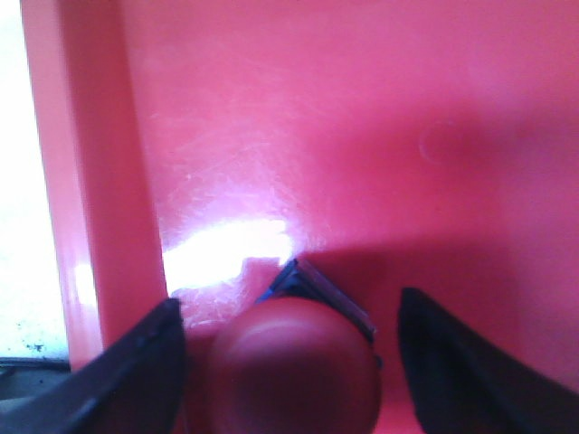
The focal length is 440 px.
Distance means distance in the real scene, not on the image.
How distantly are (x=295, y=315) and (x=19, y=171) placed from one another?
0.497 ft

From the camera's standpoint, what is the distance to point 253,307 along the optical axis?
0.326ft

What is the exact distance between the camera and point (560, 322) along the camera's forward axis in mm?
162

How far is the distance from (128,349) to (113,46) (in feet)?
0.45

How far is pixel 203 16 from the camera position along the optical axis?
180 millimetres

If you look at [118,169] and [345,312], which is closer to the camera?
[345,312]

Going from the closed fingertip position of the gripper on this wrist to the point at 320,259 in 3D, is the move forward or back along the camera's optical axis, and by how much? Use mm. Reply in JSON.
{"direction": "forward", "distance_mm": 54}

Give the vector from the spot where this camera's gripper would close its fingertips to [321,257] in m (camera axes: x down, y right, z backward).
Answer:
(-0.013, 0.011, -0.054)

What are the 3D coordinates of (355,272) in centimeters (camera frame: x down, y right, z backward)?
(2.5, 2.4, -17.0)

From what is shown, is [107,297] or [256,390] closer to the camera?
[256,390]

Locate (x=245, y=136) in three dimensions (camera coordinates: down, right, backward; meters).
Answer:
(-0.029, -0.019, -0.177)

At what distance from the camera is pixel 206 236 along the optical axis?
0.18 meters

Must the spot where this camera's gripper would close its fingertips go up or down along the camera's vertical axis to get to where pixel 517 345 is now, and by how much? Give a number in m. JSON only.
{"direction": "down", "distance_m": 0.018}

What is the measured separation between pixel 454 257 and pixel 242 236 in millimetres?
81

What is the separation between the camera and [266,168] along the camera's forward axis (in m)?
0.17

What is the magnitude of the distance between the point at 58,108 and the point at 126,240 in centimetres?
5.3

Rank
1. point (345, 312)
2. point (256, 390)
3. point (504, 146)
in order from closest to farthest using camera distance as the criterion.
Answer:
1. point (256, 390)
2. point (345, 312)
3. point (504, 146)

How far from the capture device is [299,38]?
6.95 inches

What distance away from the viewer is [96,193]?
6.34 inches

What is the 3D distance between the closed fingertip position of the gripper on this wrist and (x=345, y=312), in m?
0.03

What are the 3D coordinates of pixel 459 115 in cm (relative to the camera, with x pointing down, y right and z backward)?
(-3.5, 6.3, -17.0)

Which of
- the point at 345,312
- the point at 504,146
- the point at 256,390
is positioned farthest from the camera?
the point at 504,146

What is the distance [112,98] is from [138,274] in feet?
0.23

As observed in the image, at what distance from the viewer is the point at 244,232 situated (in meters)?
0.17

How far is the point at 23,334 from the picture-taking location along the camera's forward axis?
0.599ft

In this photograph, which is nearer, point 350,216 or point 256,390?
point 256,390

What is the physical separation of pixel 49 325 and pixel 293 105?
0.13 m
